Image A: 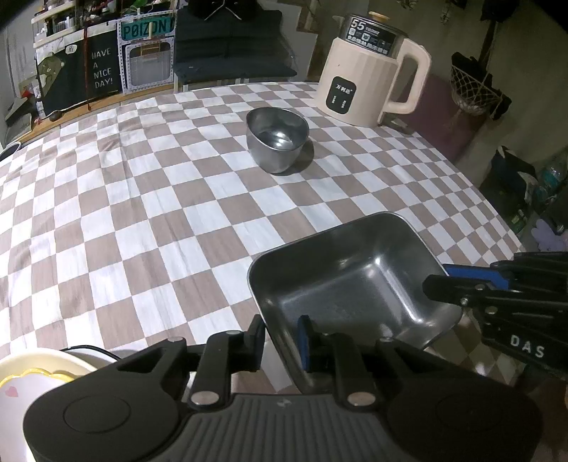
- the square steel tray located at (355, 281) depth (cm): 22.3
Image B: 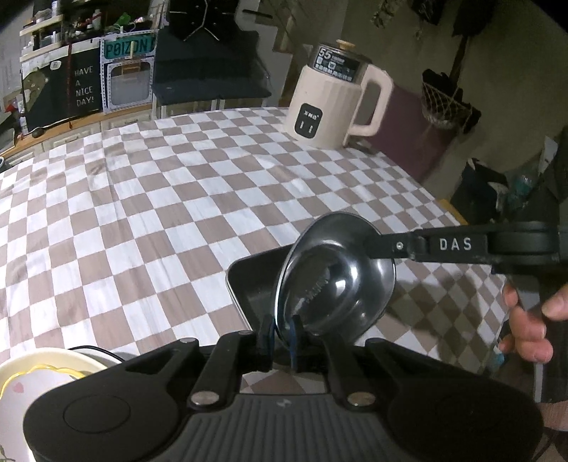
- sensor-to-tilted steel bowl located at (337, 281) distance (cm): 21.9
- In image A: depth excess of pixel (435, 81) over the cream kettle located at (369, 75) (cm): 111.4
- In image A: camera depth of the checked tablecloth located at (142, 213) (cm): 25.8
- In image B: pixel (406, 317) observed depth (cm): 31.0
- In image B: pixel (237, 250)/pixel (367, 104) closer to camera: pixel (237, 250)
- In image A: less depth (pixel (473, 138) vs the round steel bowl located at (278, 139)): round steel bowl located at (278, 139)
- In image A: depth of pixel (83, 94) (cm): 119.3
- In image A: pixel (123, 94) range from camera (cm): 137.3
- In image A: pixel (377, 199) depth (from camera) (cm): 34.2
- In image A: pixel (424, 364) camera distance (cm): 7.5
